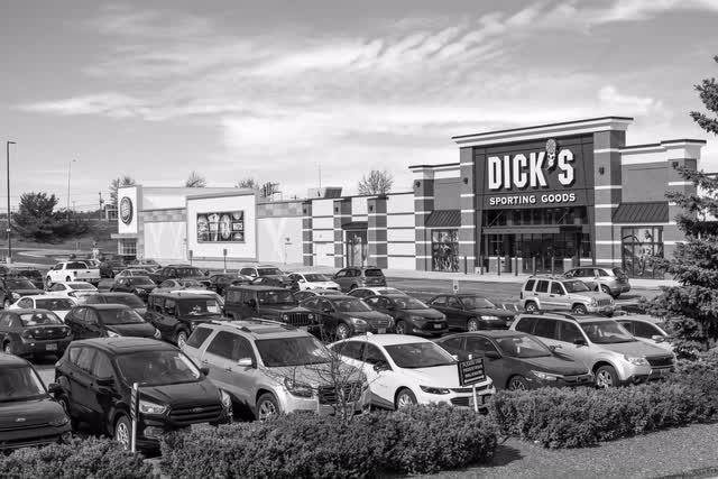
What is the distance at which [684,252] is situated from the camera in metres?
17.1

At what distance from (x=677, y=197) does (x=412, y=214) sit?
157 ft

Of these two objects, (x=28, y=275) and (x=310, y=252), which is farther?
(x=310, y=252)

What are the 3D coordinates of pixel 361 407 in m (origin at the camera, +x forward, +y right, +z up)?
(13.35, 0.05, -2.86)

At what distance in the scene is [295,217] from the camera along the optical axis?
247 feet

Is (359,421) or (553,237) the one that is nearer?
(359,421)

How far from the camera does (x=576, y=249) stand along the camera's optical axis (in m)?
54.4

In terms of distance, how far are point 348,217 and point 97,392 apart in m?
57.8

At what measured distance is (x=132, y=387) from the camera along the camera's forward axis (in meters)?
11.6

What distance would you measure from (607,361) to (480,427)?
772 cm

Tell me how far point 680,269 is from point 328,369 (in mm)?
8069

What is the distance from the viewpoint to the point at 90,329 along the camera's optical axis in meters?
22.1

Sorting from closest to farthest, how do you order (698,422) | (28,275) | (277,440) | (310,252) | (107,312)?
(277,440)
(698,422)
(107,312)
(28,275)
(310,252)

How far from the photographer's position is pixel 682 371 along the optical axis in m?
15.7

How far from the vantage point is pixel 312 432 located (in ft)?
33.7

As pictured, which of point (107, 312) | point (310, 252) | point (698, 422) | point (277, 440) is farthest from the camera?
point (310, 252)

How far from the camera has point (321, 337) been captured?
25703mm

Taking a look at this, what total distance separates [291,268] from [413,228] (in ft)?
42.8

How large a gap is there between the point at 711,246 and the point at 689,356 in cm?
240

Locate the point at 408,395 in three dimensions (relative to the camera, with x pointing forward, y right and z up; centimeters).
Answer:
(1460, 93, -290)

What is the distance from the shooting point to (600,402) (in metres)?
12.6

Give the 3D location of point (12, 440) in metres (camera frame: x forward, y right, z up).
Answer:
(10.88, -4.79, -2.78)

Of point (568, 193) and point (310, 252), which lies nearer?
point (568, 193)
